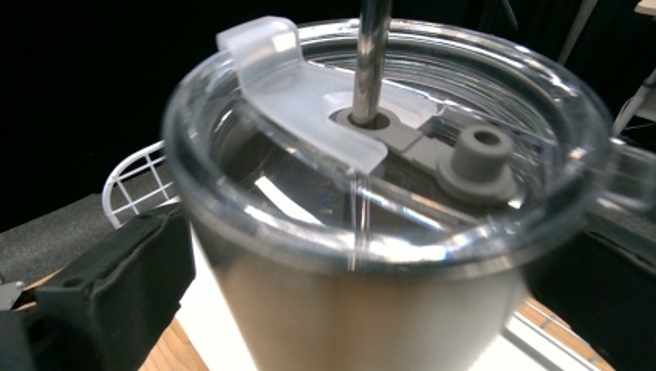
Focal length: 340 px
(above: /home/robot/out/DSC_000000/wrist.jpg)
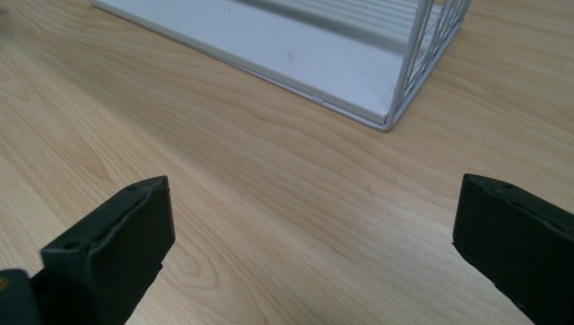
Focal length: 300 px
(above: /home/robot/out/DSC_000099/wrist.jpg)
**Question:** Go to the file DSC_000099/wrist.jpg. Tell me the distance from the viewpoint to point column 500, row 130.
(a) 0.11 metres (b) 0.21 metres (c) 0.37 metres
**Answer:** (b)

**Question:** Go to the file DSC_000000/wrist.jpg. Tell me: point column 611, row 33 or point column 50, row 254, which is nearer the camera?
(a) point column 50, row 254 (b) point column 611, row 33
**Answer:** (a)

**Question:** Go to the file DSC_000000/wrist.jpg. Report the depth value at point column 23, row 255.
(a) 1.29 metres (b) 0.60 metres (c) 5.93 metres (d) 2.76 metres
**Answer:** (a)

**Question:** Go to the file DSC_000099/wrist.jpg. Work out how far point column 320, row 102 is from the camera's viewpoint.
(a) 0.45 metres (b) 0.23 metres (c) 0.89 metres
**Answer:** (b)

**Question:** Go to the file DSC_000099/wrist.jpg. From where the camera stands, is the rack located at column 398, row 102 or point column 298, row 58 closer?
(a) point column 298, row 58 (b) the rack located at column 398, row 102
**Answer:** (b)

